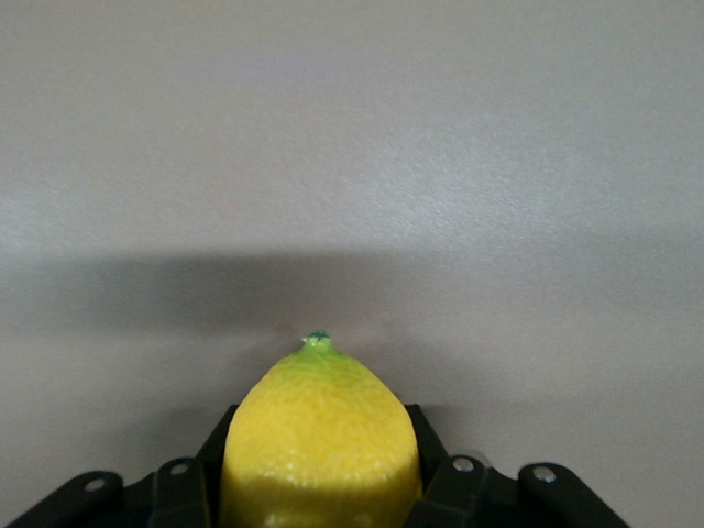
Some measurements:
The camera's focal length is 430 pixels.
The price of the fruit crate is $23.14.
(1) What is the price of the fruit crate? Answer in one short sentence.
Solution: The fruit crate costs $23.14.
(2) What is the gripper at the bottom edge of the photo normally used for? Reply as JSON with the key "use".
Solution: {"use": "grasping and holding objects"}
(3) I'd like the distance from the camera to the lemon at pixel (321, 435). Report lengths in mm. Format: JSON
Solution: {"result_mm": 112}
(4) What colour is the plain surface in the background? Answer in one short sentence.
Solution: The background surface is grey.
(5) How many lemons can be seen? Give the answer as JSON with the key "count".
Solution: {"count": 1}
